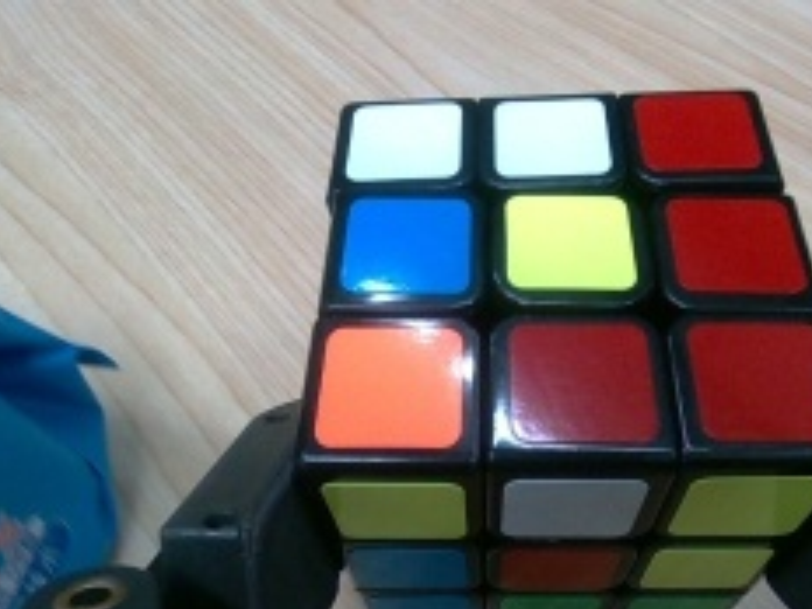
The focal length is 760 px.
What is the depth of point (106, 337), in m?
0.153
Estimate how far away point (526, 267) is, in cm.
7.8
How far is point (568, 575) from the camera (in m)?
0.087
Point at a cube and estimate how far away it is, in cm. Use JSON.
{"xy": [579, 418], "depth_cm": 7.0}
